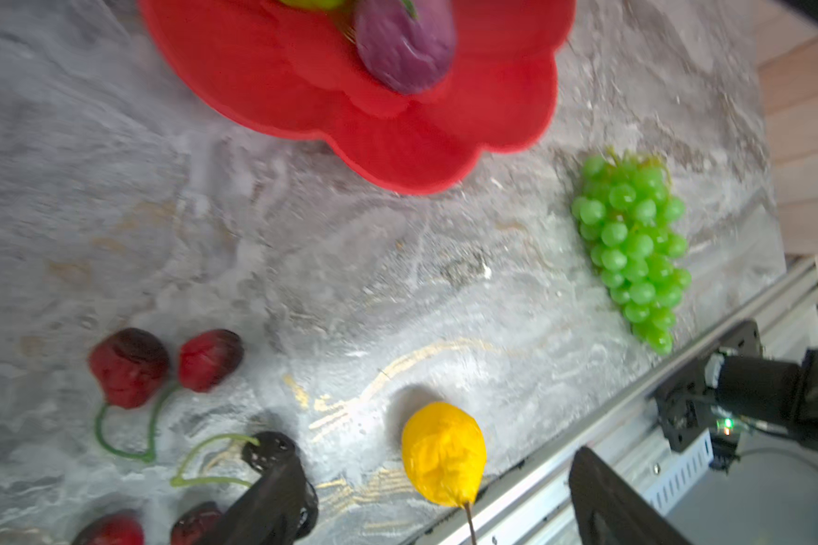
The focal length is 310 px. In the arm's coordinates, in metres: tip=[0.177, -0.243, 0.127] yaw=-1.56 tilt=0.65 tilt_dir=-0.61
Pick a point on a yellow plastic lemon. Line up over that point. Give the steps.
Yellow plastic lemon: pixel (443, 446)
Where the gripper would land: (358, 383)
Gap right in the image ≈ 0.038 m
Gap up in the image ≈ -0.027 m
Image right, in the arm's axes = (cos(yaw), sin(yaw)) = (cos(-1.56), sin(-1.56)) = (0.011, -1.000)
Image up, in the arm's axes = (-sin(yaw), cos(yaw)) = (1.000, 0.011)
Move = gap right × image right + gap up × image up = 0.038 × (0.011, -1.000) + (-0.027) × (1.000, 0.011) = (-0.027, -0.038) m
Goal = tip + move = (0.177, -0.243) + (-0.027, -0.038) = (0.150, -0.281) m
Distance to move = √((-0.027)² + (-0.038)²) = 0.047 m
Already lined up (within 0.02 m)? 0.047 ≥ 0.02, so no
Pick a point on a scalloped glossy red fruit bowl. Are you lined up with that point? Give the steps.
Scalloped glossy red fruit bowl: pixel (266, 59)
Where the gripper would land: (358, 383)
Gap right in the image ≈ -0.054 m
Gap up in the image ≈ 0.173 m
Image right, in the arm's axes = (cos(yaw), sin(yaw)) = (cos(-1.56), sin(-1.56)) = (0.011, -1.000)
Image up, in the arm's axes = (-sin(yaw), cos(yaw)) = (1.000, 0.011)
Move = gap right × image right + gap up × image up = -0.054 × (0.011, -1.000) + 0.173 × (1.000, 0.011) = (0.172, 0.056) m
Goal = tip + move = (0.177, -0.243) + (0.172, 0.056) = (0.349, -0.187) m
Distance to move = √(0.172² + 0.056²) = 0.181 m
Lined up (within 0.02 m)? 0.181 ≥ 0.02, so no
